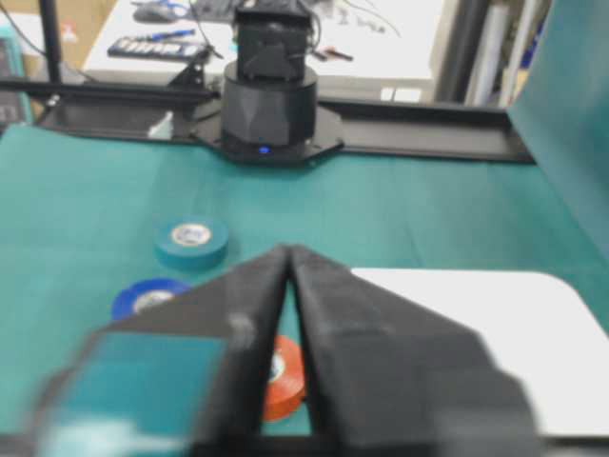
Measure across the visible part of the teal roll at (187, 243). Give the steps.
Real size ≈ 6.8 cm
Edges: (155, 243), (226, 243)
Size in the image = 226 − 155 = 71 px
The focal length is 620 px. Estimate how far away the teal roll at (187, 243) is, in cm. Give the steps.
Depth = focal length × real size / size in the image = 620 × 6.8 / 71 = 59.4 cm
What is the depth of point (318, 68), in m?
1.34
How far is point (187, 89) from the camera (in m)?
0.94
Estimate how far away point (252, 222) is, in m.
0.67
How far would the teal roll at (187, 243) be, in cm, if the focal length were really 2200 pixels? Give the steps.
Depth = focal length × real size / size in the image = 2200 × 6.8 / 71 = 210.7 cm
